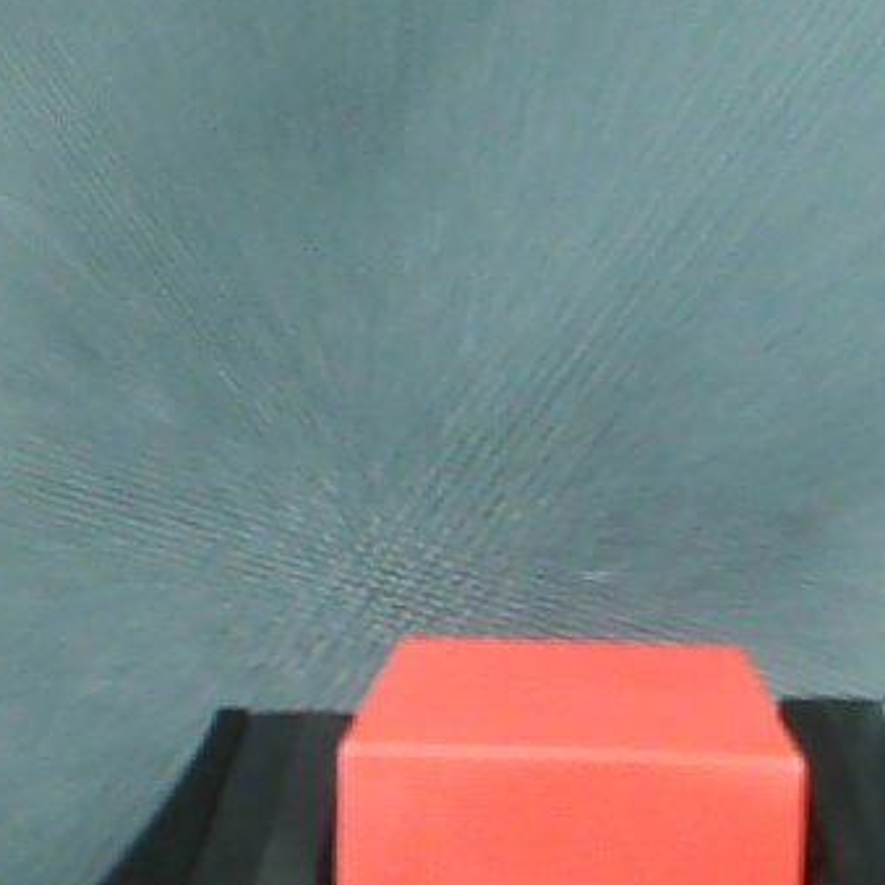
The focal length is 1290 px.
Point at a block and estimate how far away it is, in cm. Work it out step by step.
Position in the image: (567, 881)
Endpoints: (332, 873), (807, 881)
Size in the image = √((807 - 332)² + (881 - 873)²) = 475 px
Physical size ≈ 3.4 cm
Distance = focal length × physical size / size in the image = 1290 × 3.4 / 475 = 9.2 cm
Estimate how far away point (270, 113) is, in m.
0.187
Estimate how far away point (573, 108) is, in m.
0.191
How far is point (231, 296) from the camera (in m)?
0.182
